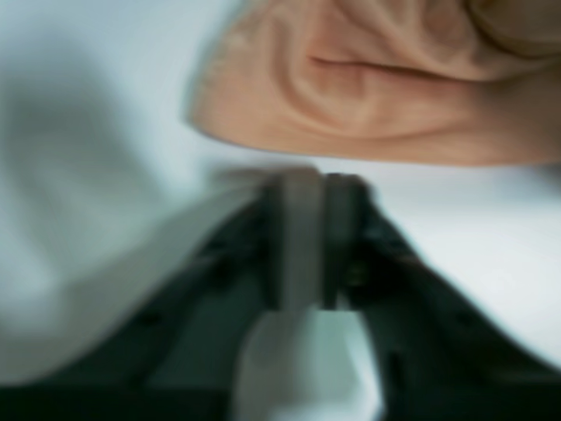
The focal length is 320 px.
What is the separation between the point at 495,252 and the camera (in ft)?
0.370

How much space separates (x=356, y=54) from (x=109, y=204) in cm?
10.3

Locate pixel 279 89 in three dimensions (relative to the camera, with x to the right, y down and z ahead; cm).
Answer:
(0.0, -4.3, 11.5)

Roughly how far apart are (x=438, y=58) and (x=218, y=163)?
0.300 ft

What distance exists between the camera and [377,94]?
116mm

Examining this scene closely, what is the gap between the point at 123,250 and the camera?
0.112 m

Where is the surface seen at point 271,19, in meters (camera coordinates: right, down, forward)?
(-0.003, -0.073, 0.122)

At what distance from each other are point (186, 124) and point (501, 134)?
0.393ft

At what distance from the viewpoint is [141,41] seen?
13.1cm

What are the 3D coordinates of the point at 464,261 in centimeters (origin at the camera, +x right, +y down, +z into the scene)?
(6.9, 1.9, 11.3)

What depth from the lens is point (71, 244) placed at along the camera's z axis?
11.1 cm

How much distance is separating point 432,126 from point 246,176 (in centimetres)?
7.2

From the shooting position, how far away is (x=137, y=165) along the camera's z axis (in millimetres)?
119

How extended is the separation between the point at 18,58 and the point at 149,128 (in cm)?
5.8

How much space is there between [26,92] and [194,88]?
60 mm

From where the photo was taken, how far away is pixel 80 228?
0.113 m

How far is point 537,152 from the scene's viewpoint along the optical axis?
0.370 ft

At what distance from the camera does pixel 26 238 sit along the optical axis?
0.366ft
